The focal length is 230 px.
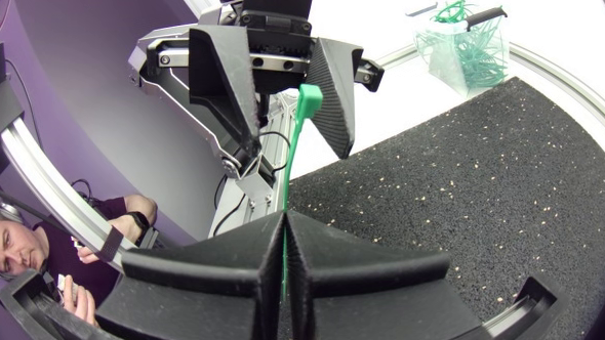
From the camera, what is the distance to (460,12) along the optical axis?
1.132 feet

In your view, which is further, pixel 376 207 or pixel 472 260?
pixel 376 207

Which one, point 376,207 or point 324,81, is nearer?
point 324,81

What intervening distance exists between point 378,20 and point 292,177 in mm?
564

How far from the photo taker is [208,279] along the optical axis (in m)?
0.04

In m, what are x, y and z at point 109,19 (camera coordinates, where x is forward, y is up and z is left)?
(1.064, 1.174, 1.526)

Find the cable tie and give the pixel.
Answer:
(304, 105)

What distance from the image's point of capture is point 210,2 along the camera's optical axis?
0.52m

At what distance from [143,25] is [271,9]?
2.21 meters

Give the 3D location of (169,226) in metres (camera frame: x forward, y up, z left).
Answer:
(1.377, -0.405, 0.897)

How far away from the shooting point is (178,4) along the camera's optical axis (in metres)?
1.83

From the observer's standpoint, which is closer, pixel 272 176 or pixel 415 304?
pixel 415 304

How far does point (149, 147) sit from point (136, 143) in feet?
0.33

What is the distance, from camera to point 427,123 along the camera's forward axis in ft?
1.30

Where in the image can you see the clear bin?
[451,68]

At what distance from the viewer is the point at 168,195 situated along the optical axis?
4.579 feet

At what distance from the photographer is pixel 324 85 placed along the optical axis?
0.11 metres

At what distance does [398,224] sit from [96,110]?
5.389 feet

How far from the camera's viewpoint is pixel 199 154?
1771 millimetres
